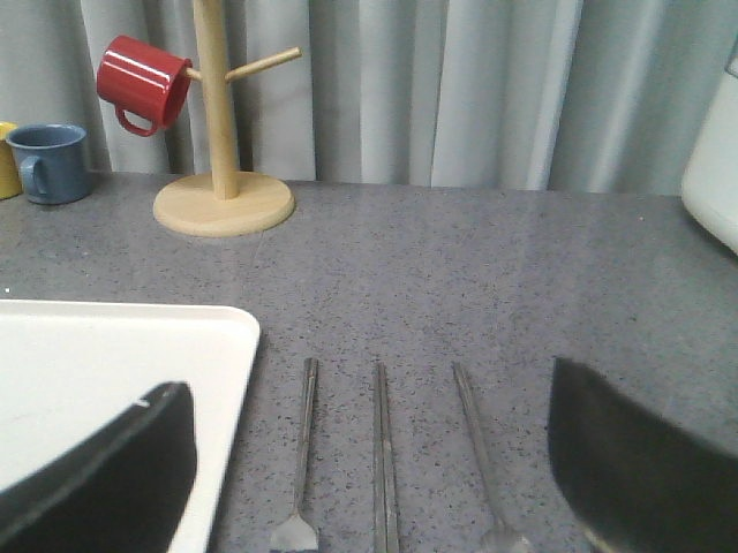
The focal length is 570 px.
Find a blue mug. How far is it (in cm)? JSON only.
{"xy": [47, 150], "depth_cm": 57.6}
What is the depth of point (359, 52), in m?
0.635
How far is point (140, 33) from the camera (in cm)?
63.4
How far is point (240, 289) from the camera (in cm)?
48.6
